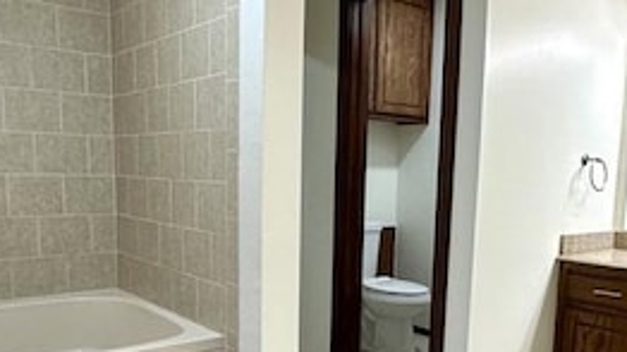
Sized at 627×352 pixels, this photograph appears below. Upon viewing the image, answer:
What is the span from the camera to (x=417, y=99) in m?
4.12

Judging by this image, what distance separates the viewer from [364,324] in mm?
3873

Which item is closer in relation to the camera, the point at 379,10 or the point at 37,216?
the point at 37,216

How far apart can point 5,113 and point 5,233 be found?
532 millimetres

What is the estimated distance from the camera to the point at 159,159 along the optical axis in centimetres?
276

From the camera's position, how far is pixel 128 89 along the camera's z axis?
9.95 ft

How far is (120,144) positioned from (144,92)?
378 millimetres

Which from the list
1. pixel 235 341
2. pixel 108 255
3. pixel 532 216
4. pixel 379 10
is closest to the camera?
pixel 235 341

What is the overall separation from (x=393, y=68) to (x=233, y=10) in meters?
1.86

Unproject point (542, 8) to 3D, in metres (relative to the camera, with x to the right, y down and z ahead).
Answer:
(0.96, -0.68, 2.64)

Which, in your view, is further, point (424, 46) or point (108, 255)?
point (424, 46)

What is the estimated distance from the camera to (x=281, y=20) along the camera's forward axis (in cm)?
211

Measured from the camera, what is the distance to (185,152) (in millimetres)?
2551

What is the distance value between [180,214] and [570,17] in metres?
1.89

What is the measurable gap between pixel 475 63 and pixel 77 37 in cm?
184

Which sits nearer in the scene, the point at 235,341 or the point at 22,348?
the point at 235,341

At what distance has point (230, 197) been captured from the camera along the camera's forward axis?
89.1 inches

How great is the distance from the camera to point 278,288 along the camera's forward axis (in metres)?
2.14

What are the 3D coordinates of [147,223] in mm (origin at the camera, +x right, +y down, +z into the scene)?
(-755, 234, 2889)

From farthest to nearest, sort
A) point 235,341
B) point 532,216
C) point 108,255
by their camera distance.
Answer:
point 108,255 > point 532,216 > point 235,341

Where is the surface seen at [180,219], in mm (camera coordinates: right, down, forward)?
(-544, 191, 2605)

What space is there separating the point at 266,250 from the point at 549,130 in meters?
1.41

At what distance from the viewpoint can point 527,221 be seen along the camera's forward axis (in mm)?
2656
